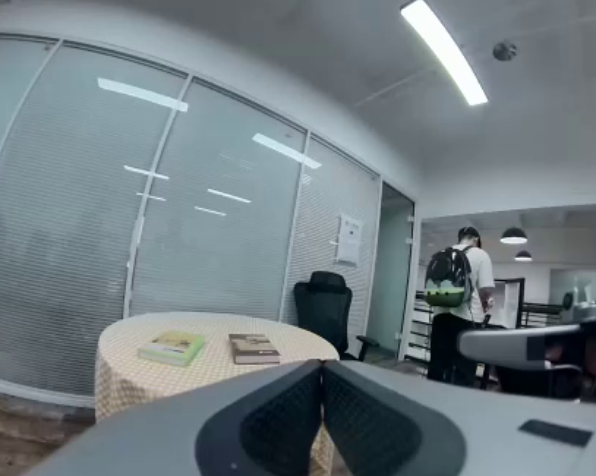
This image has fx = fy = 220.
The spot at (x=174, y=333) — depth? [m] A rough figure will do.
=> 0.8
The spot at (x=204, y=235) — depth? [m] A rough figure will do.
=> 1.4
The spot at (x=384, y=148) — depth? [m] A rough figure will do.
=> 2.6
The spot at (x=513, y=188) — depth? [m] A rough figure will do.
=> 2.0
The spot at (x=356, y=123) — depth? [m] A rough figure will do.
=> 2.3
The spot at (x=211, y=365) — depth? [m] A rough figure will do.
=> 0.6
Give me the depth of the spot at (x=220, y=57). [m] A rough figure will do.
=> 1.5
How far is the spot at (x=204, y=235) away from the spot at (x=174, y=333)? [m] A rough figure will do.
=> 0.8
